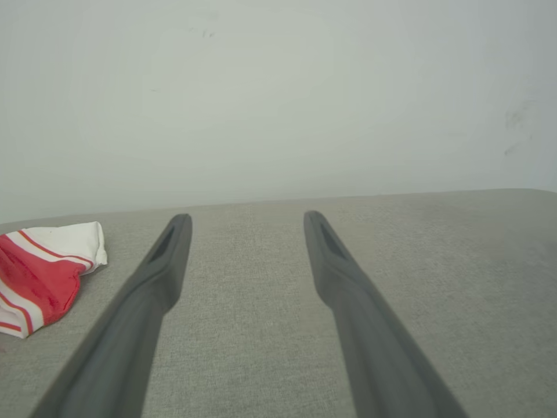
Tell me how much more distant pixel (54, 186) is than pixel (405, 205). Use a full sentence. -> With pixel (405, 205) set to zero depth, pixel (54, 186) sits at 7.6 centimeters.
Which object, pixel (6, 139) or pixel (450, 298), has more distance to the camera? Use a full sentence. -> Between pixel (450, 298) and pixel (6, 139), the one that lies farther from the camera is pixel (6, 139).
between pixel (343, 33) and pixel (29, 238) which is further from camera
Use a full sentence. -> Depth comparison of pixel (343, 33) and pixel (29, 238): the farther is pixel (343, 33).
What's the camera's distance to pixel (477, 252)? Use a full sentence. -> From where the picture was taken, pixel (477, 252) is about 35.5 centimeters away.
